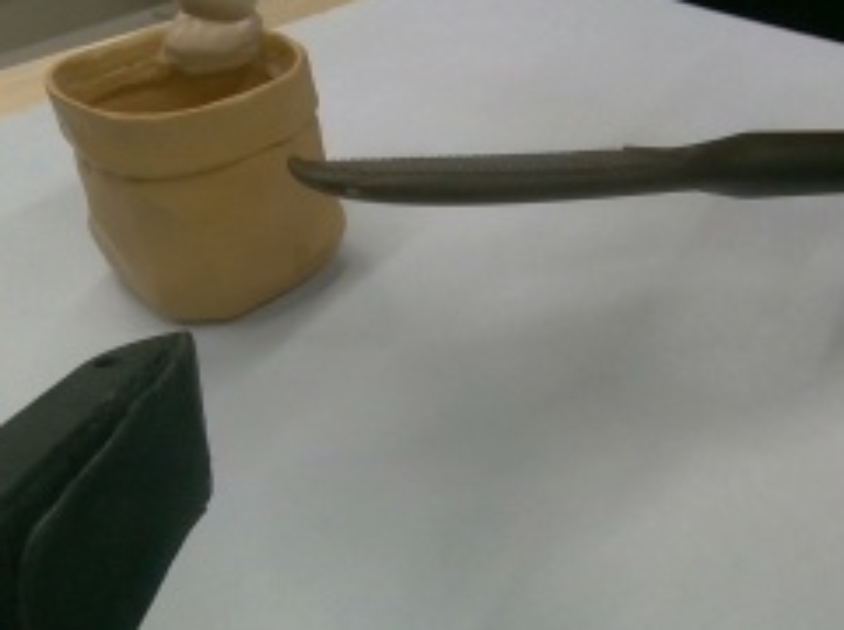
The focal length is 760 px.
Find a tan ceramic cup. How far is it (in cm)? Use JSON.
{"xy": [211, 229], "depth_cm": 23.0}
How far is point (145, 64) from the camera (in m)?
0.25
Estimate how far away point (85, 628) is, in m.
0.07
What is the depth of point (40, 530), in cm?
6.1
